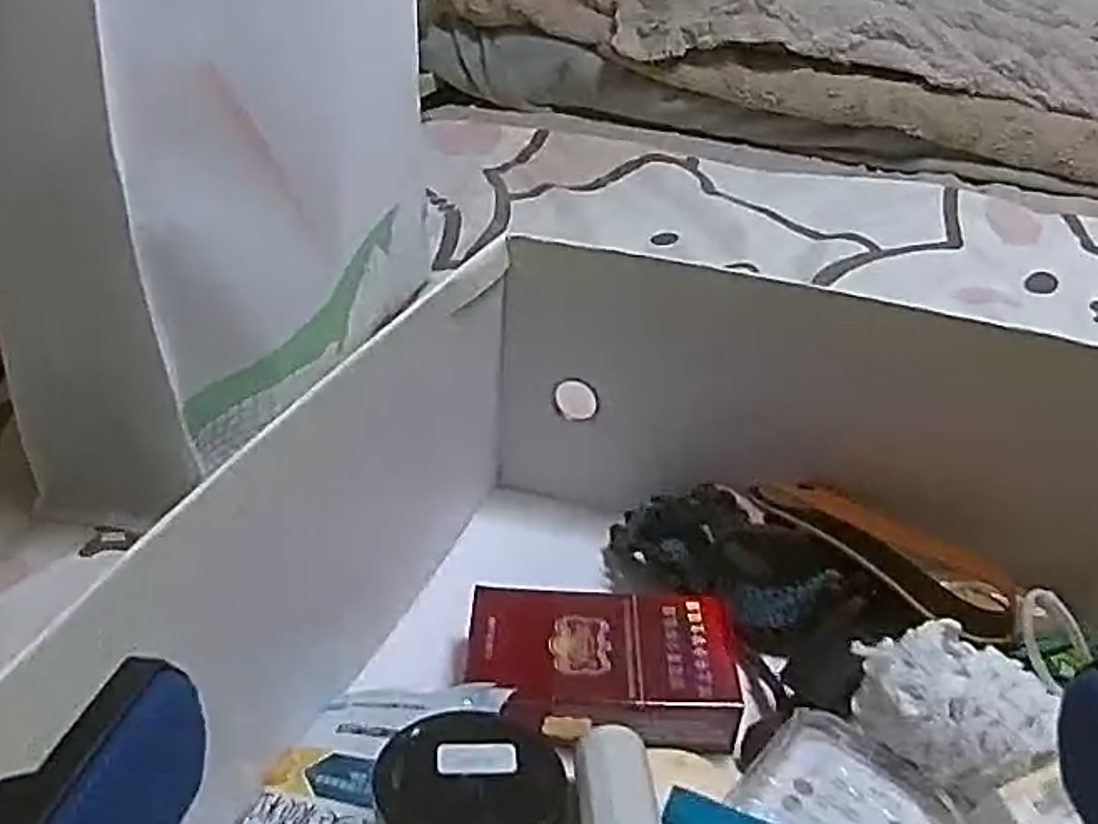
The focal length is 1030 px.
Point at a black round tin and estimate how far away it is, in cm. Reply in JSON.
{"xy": [464, 789], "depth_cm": 23.4}
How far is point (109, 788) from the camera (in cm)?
8.6
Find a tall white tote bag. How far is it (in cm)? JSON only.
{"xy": [181, 30], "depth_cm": 32.7}
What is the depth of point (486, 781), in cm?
23.8
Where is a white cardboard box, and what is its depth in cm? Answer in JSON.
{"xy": [334, 432], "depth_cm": 28.6}
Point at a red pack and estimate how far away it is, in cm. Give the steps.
Position in the image: (609, 649)
Endpoints: (464, 643), (739, 678)
Size in the image = √((739 − 464)² + (678 − 643)²) = 277 px
Physical size ≈ 8.8 cm
Distance = focal length × physical size ÷ size in the image = 1030 × 8.8 ÷ 277 = 32.7 cm
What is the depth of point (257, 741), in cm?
26.5
